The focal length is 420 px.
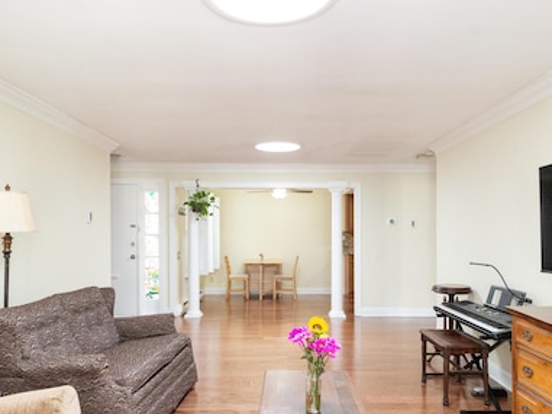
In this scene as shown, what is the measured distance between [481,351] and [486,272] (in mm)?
1068

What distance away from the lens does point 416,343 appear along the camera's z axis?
472 centimetres

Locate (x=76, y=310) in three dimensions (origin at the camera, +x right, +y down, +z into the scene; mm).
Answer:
(-1445, 755, 3027)

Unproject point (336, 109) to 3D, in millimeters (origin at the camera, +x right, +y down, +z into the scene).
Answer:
(508, -806, 3572)

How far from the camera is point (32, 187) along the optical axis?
347cm

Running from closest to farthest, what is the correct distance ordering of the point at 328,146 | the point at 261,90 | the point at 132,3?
the point at 132,3 < the point at 261,90 < the point at 328,146

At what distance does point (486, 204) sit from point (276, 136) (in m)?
2.16

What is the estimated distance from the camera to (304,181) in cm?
635

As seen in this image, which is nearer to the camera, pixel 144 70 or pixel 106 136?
pixel 144 70

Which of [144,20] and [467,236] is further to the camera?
[467,236]

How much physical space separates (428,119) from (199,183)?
358 cm

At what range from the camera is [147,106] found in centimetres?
353

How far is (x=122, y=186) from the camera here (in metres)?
6.29

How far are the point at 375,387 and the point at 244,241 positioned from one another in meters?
5.64

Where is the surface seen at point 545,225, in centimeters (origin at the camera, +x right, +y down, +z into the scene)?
(169, 12, 264)

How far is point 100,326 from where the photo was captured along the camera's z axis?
10.4 feet

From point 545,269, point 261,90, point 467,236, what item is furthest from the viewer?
point 467,236

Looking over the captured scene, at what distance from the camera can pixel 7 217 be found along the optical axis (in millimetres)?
2634

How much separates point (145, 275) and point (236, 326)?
160 cm

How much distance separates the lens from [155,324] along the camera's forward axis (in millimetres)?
3465

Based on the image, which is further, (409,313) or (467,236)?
(409,313)

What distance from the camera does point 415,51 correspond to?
248 cm

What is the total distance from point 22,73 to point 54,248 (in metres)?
1.58
